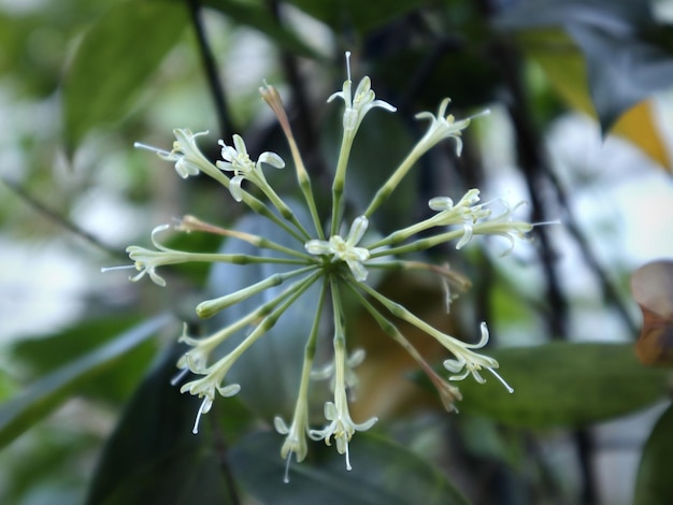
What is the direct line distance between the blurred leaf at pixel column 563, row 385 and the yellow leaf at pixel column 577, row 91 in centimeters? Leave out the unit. 10.9
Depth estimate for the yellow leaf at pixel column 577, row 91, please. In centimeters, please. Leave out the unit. 33.0
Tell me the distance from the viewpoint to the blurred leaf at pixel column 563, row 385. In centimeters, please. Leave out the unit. 25.4
